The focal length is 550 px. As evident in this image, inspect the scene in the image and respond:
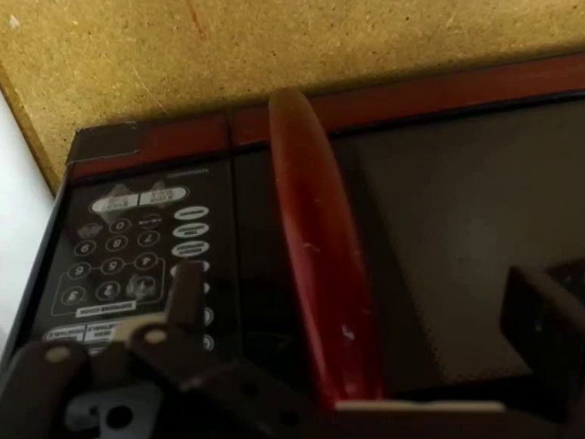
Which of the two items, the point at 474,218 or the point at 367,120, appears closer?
the point at 474,218

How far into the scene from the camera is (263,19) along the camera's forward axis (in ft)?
1.123

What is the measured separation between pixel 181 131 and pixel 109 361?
8.96 inches

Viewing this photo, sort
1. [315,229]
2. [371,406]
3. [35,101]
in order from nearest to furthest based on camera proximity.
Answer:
[371,406] → [315,229] → [35,101]

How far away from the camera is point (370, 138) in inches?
12.31

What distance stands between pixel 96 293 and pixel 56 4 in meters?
0.187

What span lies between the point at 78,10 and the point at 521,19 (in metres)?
0.279

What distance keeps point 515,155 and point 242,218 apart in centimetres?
14.1

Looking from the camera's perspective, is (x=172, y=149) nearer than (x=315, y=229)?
No

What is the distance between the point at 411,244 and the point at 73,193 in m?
0.181

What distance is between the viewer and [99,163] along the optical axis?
0.307m

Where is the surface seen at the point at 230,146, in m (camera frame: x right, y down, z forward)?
(-0.036, -0.041, 0.309)

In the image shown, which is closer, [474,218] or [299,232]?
[299,232]

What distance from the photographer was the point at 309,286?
0.577 ft

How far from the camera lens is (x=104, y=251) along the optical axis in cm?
25.9

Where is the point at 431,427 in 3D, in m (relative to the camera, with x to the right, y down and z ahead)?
(0.023, 0.034, 0.093)

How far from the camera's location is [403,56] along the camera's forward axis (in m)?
0.371

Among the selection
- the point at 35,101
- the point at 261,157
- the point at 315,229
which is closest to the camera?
the point at 315,229

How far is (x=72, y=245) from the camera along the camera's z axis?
0.874 ft

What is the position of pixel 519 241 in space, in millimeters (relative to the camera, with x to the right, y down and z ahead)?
(96, 9, 242)

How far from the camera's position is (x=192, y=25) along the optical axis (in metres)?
0.338

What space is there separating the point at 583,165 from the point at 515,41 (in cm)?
13.9

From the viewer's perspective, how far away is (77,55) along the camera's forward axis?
0.338 meters
